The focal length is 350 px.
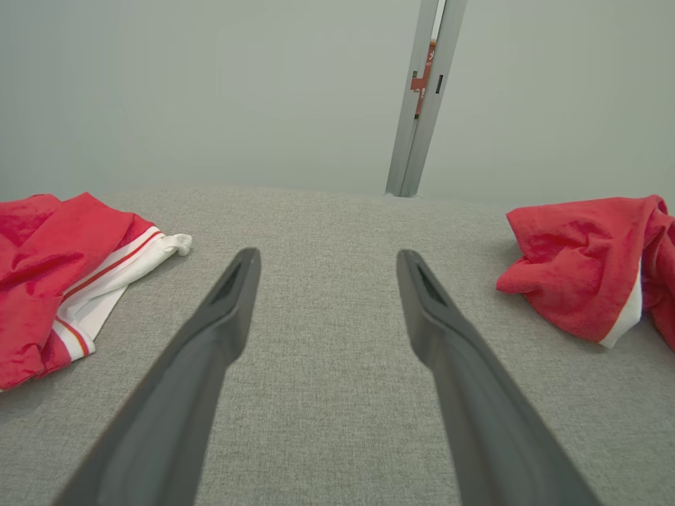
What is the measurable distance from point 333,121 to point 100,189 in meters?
0.551

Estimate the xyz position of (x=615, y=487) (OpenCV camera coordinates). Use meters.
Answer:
(0.156, 0.132, 0.195)

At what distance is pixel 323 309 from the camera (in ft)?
0.892

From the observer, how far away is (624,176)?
2.655ft

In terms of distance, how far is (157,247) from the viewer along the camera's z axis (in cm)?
28.5

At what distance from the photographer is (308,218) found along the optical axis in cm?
38.7

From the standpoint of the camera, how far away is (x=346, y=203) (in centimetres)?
43.8

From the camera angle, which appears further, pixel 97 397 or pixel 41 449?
pixel 97 397

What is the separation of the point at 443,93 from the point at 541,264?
51.9 centimetres

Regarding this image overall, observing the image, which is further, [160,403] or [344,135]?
[344,135]

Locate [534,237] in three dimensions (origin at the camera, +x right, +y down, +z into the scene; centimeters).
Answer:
(17.2, -1.4, 30.8)

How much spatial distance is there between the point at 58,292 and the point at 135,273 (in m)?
0.061

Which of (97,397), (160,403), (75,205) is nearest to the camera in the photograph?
(160,403)

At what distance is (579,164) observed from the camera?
784 mm

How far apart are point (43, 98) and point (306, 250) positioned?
705 mm

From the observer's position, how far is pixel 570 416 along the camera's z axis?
0.225 metres

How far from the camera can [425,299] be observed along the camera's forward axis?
3.30 inches

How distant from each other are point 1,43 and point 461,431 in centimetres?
92.7

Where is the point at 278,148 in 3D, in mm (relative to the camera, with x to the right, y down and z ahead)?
(-127, -226, 722)

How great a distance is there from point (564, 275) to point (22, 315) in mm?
372

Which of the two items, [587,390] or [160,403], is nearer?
[160,403]

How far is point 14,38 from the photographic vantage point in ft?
1.836

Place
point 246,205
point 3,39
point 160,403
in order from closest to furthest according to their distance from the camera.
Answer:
point 160,403 < point 246,205 < point 3,39
